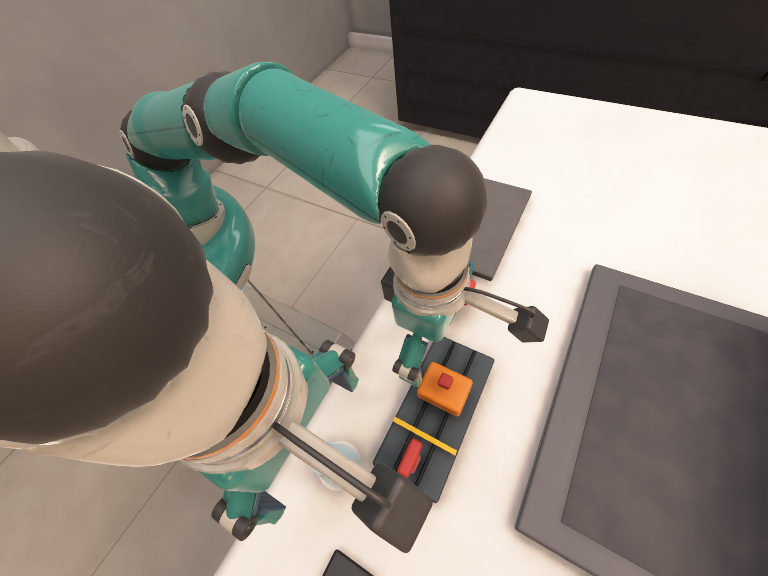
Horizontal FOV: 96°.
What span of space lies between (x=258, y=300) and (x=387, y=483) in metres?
1.284

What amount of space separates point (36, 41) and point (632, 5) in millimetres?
2099

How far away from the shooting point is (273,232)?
173.5cm

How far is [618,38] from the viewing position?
1.272 metres

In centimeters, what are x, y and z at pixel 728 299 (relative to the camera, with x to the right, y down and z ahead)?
(51.4, 1.7, 51.6)

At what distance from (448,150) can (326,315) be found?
128.3cm

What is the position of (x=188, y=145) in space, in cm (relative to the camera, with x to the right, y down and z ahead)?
(-23.1, -16.9, 41.0)

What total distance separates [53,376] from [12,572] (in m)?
1.727

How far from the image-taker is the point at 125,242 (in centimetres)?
7.6

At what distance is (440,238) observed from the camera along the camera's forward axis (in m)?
0.212

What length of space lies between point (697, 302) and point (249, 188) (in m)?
1.962

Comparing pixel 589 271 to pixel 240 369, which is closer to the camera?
pixel 240 369

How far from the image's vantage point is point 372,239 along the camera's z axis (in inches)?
64.61

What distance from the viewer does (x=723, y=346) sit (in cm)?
46.0

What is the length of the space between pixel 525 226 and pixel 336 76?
241.0cm

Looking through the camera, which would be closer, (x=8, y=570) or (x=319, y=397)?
(x=319, y=397)

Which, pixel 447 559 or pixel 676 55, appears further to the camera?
pixel 676 55

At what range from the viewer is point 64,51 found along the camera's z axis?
1311 millimetres

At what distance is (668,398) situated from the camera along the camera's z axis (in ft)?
1.422

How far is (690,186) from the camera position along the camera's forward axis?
638 mm

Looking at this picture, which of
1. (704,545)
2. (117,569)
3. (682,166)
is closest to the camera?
(704,545)

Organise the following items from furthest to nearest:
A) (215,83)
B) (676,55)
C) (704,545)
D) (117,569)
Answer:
(676,55) > (117,569) > (704,545) > (215,83)

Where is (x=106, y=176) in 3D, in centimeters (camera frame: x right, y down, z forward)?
(-6.6, -2.7, 8.3)
